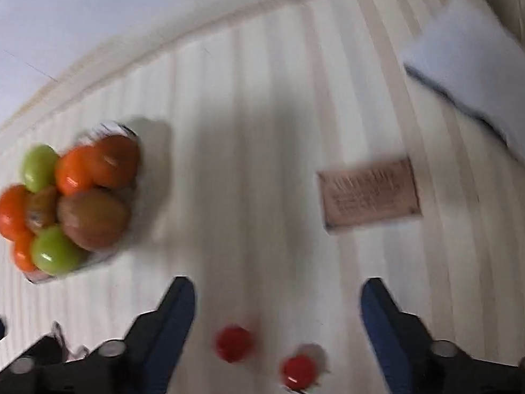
Q1. To slide the brown card at x=368, y=192 to the nearest side edge of the photo, which way should it move, left or right?
A1. Right.

Q2. From which side should air be blown at the folded pale cloth at x=490, y=71 to move it away from the photo's middle, left or right?
A2. Left.

